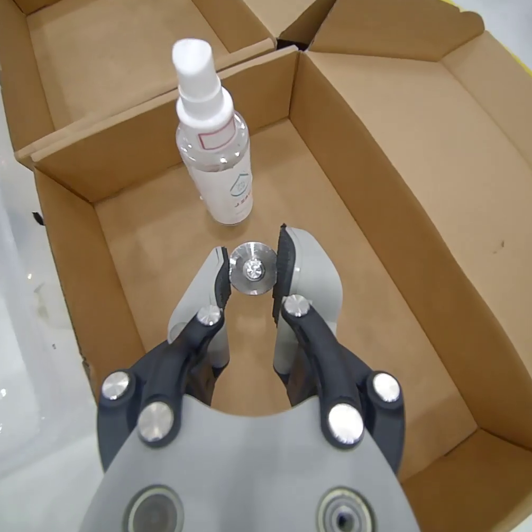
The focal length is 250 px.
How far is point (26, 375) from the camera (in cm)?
19.7
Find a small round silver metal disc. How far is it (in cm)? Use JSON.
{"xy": [251, 275], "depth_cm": 13.1}
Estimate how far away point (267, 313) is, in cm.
20.8
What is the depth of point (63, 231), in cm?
16.9
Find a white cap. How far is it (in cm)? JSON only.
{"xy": [196, 72], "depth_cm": 9.5}
